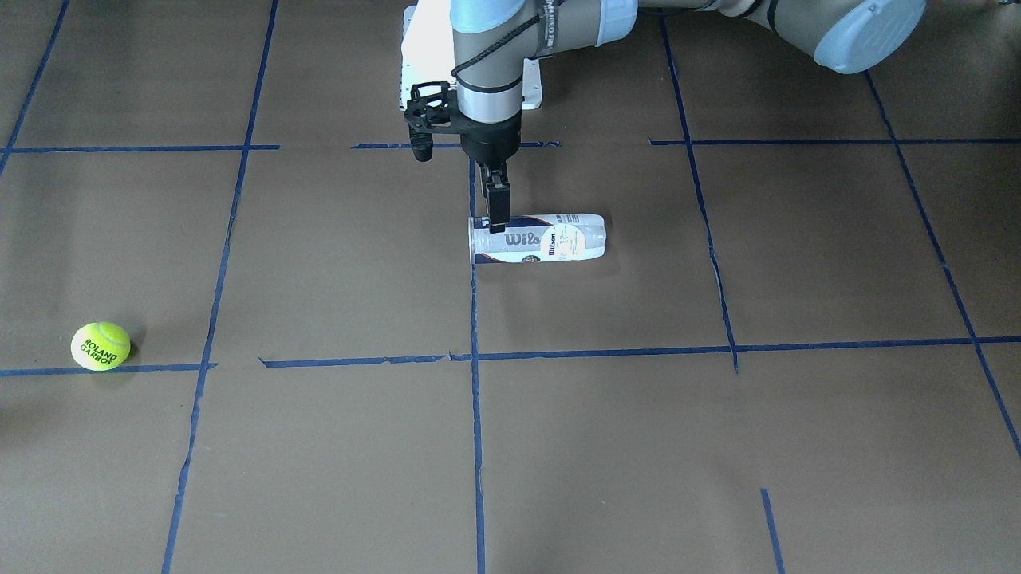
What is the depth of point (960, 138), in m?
1.061
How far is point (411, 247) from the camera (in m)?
0.906
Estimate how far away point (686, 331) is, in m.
0.868
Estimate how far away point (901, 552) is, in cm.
74.9
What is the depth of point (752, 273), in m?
0.917
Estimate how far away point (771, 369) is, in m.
0.847
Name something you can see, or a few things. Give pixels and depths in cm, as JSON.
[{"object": "Roland Garros tennis ball", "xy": [102, 346], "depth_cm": 75.8}]
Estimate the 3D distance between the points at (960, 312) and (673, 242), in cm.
47.7
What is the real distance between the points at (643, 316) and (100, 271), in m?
0.857
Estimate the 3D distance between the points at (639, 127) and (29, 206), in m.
1.042
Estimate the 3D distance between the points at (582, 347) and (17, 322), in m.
0.845
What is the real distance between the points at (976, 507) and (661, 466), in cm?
45.2
